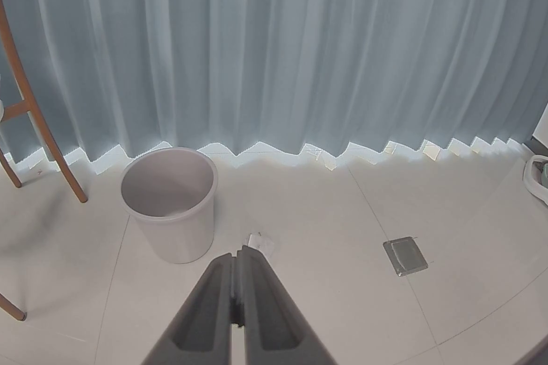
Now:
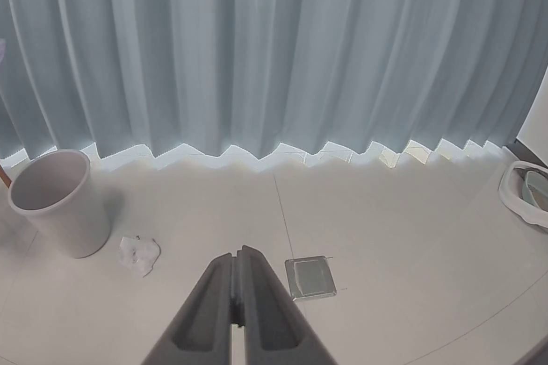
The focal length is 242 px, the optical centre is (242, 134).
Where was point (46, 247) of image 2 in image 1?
[140, 256]
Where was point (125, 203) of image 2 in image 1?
[220, 202]
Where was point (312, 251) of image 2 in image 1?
[402, 233]
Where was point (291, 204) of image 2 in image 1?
[372, 195]
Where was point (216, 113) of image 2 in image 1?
[304, 113]
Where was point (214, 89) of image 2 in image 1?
[306, 90]
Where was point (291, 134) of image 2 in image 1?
[360, 133]
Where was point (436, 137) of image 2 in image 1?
[471, 135]
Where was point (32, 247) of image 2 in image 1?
[120, 258]
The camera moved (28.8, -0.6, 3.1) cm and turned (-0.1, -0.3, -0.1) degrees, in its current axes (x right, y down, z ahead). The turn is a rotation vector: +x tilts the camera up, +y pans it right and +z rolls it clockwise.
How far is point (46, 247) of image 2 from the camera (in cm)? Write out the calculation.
Same point in image 1: (140, 256)
Lens distortion: too large to triangulate
Depth ≈ 52.4 cm
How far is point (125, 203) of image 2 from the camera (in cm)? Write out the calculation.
Same point in image 1: (220, 202)
Lens distortion: too large to triangulate
Depth ≈ 68.3 cm
